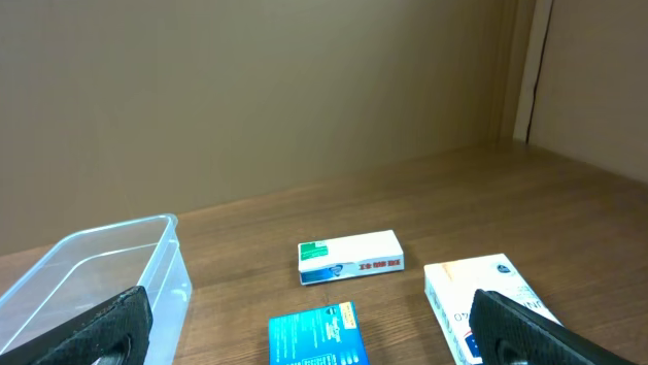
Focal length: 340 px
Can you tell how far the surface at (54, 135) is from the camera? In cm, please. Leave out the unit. 51.5
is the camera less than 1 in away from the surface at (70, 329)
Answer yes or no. No.
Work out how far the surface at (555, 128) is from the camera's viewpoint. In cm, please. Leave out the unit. 61.8
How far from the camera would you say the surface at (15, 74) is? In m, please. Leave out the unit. 0.474
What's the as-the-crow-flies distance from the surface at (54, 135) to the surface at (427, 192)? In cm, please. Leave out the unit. 59.9
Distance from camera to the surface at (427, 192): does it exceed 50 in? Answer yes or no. No.
